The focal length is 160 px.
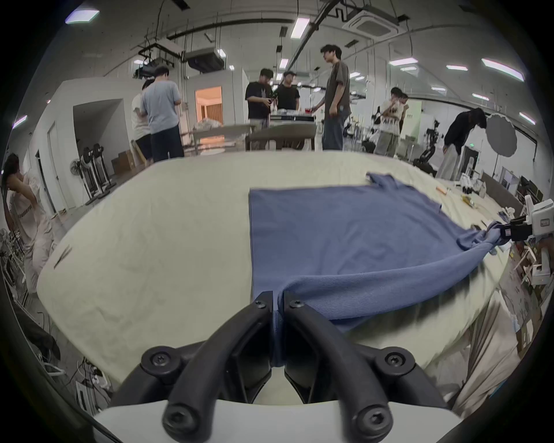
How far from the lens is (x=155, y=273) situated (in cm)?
23.0

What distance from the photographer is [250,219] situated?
0.364 metres

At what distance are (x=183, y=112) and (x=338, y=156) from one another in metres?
6.793

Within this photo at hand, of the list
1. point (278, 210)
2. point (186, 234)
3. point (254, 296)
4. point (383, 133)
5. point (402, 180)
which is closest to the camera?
point (254, 296)

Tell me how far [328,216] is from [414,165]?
15.098 feet

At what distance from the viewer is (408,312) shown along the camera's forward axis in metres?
0.179

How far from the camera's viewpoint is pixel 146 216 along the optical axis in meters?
0.372

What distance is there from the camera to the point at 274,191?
1.562 ft

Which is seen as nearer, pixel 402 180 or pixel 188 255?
pixel 188 255

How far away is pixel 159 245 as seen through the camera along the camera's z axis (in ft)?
0.942

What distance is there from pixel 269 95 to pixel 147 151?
6.490 feet

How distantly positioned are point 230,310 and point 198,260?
11.6 centimetres

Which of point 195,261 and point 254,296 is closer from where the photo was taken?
point 254,296

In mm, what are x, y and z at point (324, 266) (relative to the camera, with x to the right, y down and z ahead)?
(79, 75, 262)

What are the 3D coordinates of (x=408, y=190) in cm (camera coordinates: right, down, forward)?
(52.9, -12.8, 51.3)

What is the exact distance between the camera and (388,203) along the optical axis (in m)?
0.438

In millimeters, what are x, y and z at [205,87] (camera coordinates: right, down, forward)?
(-2914, -5419, 4700)

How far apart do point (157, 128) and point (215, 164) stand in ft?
4.953

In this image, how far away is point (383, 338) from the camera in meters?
0.156

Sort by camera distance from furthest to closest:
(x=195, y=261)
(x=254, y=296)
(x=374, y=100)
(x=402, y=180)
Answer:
(x=374, y=100), (x=402, y=180), (x=195, y=261), (x=254, y=296)

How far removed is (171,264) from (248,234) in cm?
16.3

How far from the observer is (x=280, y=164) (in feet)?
2.368

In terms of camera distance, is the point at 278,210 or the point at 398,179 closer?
the point at 278,210
